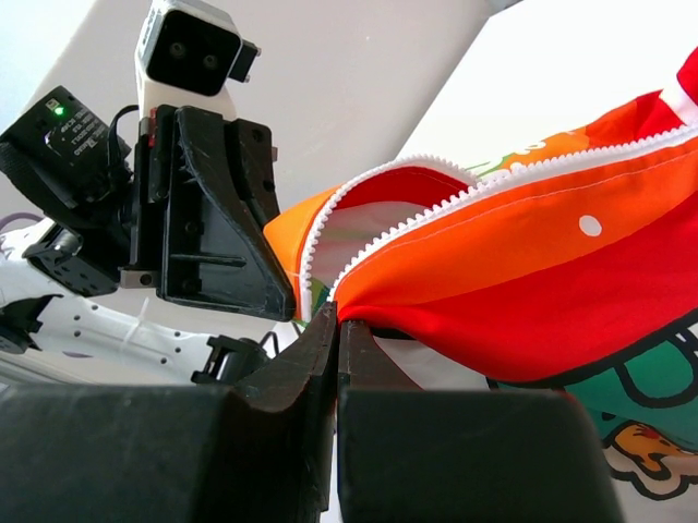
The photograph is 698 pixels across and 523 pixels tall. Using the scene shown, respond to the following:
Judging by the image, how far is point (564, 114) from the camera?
476 mm

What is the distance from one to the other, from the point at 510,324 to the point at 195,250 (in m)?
0.157

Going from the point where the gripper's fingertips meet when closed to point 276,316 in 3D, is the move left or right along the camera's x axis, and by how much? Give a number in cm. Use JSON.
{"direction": "left", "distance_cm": 2.9}

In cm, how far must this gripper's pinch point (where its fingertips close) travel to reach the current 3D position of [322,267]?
3.1

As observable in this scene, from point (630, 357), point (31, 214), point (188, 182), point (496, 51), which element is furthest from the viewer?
point (496, 51)

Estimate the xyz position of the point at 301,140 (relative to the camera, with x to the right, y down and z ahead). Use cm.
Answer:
(-10.6, -22.0, 79.6)

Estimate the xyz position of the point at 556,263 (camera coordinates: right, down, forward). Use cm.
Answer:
(7.0, 0.2, 15.0)

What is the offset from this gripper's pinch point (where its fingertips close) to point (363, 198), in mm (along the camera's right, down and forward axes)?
(8, -43, 25)

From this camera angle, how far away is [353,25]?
781 millimetres

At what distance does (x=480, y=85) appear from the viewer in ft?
2.345

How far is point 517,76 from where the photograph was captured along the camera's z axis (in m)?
0.622

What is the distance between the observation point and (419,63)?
2.743 feet

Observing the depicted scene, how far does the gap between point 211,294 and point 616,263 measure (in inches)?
6.96

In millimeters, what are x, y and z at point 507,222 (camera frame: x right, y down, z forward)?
(50, -12, 144)

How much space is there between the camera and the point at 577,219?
15.2 cm

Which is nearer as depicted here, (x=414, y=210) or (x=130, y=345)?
(x=414, y=210)

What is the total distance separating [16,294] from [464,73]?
76.9 centimetres

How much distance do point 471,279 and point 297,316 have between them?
0.252ft

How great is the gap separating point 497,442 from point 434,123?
0.814 meters

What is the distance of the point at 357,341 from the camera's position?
105 mm

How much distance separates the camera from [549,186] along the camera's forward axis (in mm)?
149

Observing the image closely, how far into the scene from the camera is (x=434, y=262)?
0.137 meters

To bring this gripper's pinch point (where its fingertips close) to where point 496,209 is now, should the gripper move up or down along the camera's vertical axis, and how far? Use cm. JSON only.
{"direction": "up", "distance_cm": 3.6}

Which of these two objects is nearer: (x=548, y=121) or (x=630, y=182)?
(x=630, y=182)

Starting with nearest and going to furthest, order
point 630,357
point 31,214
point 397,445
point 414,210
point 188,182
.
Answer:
1. point 397,445
2. point 630,357
3. point 414,210
4. point 188,182
5. point 31,214

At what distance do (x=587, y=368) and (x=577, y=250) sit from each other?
4.2 cm

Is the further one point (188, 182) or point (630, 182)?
point (188, 182)
